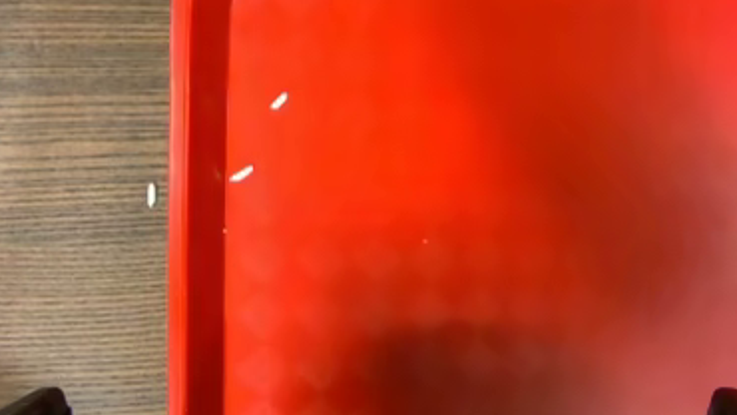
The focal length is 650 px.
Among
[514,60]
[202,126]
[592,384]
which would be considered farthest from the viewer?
[592,384]

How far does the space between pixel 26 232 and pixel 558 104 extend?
0.17 metres

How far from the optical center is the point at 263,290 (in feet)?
0.66

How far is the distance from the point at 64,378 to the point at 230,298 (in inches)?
2.12

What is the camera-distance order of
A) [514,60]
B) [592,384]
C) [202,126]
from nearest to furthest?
1. [202,126]
2. [514,60]
3. [592,384]

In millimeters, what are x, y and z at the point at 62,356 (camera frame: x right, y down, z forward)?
(-91, 44, 195)

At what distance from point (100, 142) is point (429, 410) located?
0.13m

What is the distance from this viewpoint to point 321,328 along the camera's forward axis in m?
0.21

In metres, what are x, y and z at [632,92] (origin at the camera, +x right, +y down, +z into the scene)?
(0.089, -0.039, 0.214)

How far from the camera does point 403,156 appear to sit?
0.665ft

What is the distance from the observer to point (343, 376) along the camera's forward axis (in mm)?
209

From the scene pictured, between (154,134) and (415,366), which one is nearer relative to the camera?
(154,134)

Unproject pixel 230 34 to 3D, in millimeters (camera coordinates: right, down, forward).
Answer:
(-40, -50, 188)

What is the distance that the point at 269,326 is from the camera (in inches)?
7.98

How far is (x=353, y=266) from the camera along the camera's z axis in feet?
0.67

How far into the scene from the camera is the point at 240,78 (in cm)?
19.0

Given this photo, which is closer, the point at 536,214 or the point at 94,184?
the point at 94,184

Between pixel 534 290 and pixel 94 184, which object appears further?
pixel 534 290

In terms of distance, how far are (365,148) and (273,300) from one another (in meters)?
0.06

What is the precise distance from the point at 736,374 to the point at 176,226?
0.21 m

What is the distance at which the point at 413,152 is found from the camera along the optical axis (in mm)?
203

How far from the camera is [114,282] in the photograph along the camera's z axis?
0.639 ft
